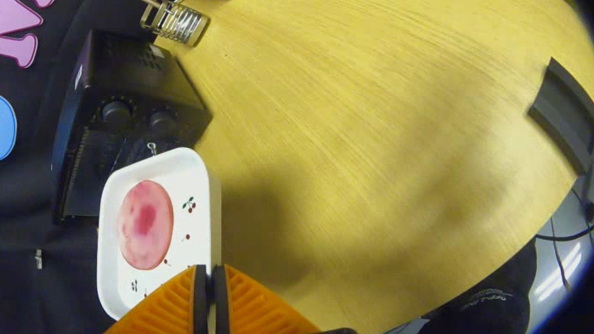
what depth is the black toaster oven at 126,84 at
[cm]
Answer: 27.0 cm or so.
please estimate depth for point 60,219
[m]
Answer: Close to 0.362 m.
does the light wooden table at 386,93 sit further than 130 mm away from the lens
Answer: yep
